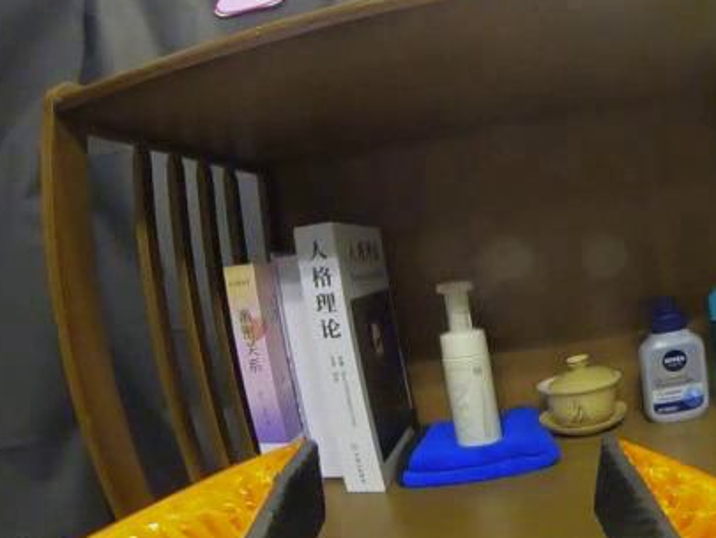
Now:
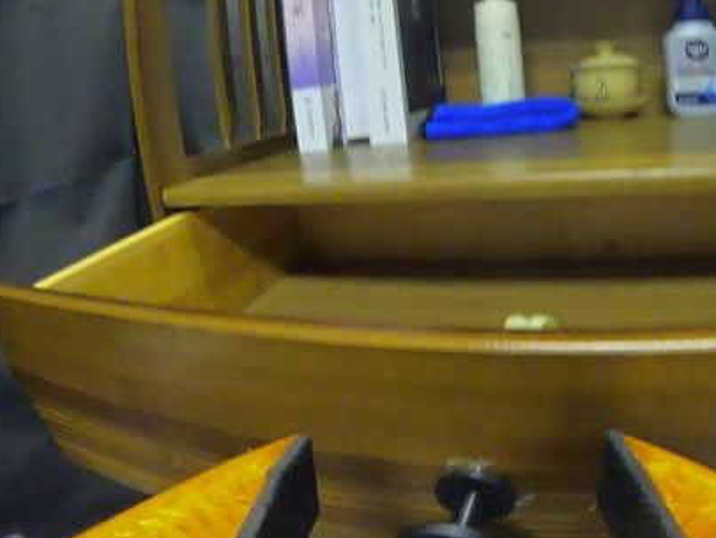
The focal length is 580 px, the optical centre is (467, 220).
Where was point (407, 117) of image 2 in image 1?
[382, 467]
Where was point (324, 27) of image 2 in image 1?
[284, 377]
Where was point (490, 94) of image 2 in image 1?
[465, 431]
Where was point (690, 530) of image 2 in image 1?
on the gripper
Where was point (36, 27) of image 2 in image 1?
out of view
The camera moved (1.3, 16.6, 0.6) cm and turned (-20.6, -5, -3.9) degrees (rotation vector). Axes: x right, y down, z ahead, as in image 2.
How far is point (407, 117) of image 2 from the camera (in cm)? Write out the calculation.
Match in image 1: (382, 467)
Lens distortion: too large to triangulate
Depth: about 49.7 cm
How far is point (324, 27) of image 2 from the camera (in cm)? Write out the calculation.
Match in image 1: (284, 377)
Lens distortion: too large to triangulate
Depth: about 47.8 cm
